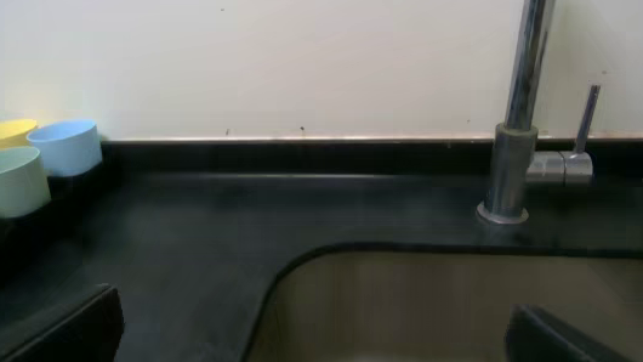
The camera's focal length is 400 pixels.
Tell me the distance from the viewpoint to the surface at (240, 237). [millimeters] Approx. 403 millimeters
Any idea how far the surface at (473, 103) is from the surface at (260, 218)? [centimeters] Approx. 28.3 centimeters
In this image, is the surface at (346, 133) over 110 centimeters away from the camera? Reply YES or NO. NO
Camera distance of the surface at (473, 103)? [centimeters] Approx. 47.3 centimeters
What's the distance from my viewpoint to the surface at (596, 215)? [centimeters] Approx. 40.8 centimeters
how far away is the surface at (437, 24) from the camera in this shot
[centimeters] Approx. 44.0 centimeters
